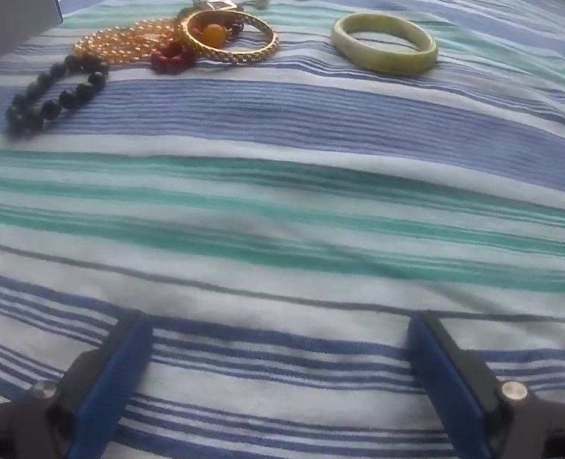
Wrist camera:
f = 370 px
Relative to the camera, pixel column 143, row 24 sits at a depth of 10 inches.
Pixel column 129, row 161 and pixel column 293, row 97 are 4 inches apart.
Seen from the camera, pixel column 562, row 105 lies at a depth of 8 inches.
